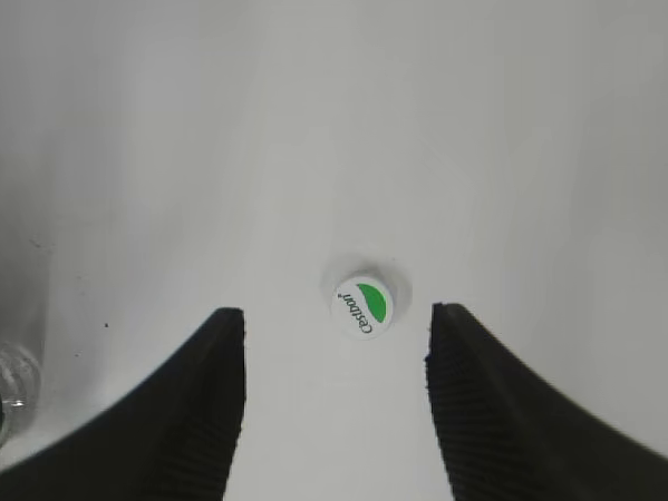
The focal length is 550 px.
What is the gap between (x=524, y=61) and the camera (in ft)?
0.82

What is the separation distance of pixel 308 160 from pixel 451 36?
0.293 ft

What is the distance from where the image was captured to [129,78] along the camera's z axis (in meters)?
0.28

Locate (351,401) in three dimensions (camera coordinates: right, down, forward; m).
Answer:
(0.009, 0.074, 0.273)

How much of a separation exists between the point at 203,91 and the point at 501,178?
15.1 centimetres

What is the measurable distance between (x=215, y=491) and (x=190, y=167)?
7.93 inches

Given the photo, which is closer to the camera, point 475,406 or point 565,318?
point 475,406

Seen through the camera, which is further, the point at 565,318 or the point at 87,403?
the point at 87,403

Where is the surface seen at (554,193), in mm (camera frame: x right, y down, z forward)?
(103, -27, 254)

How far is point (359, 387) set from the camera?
272 millimetres

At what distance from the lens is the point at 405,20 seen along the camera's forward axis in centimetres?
25.6

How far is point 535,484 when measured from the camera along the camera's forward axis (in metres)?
0.07

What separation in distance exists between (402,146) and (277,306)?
3.95 inches

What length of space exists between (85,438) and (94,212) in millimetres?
232

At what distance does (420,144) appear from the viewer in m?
0.26

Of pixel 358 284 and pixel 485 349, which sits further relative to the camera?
pixel 358 284

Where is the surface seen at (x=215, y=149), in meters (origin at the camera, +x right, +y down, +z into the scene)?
(-0.059, -0.050, 0.273)

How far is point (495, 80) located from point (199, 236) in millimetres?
162

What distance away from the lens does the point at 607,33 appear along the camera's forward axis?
0.803 feet

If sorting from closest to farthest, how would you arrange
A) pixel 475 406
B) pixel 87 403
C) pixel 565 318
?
pixel 475 406
pixel 565 318
pixel 87 403

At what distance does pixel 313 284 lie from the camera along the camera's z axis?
272 millimetres

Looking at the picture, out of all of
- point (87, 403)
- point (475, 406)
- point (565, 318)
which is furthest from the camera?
point (87, 403)

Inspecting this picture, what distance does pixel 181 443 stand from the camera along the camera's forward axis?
0.08 m
